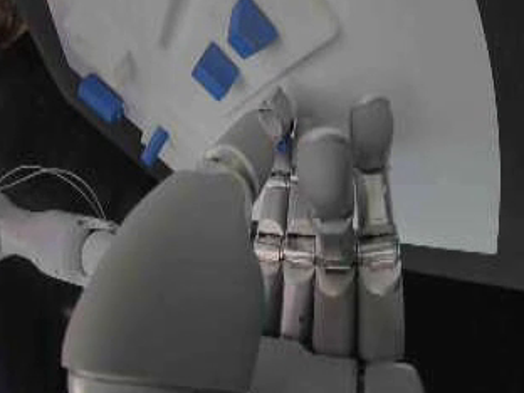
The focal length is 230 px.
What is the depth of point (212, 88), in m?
0.119
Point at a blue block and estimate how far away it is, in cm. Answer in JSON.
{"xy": [249, 29], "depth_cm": 8.2}
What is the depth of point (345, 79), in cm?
9.8
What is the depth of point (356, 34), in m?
0.077
